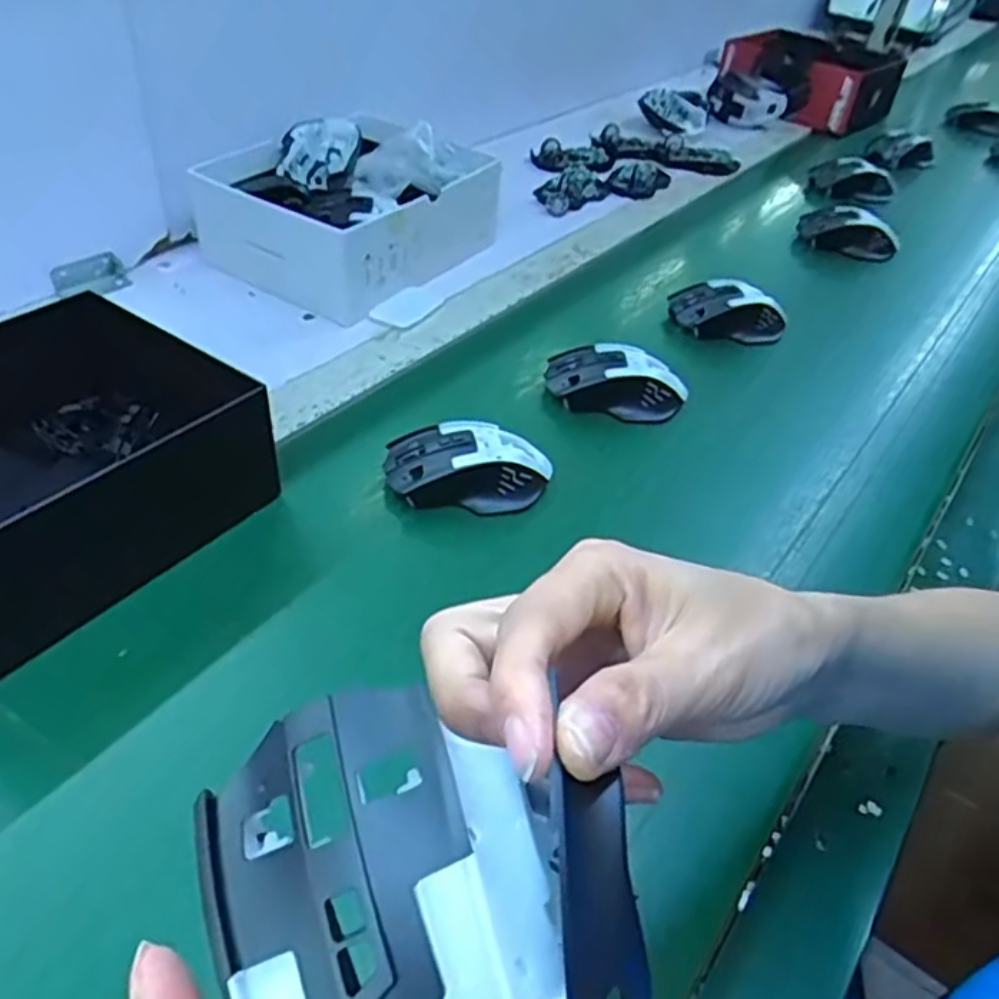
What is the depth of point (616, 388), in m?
0.626
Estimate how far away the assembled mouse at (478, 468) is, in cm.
53.8
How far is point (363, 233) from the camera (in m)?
0.712
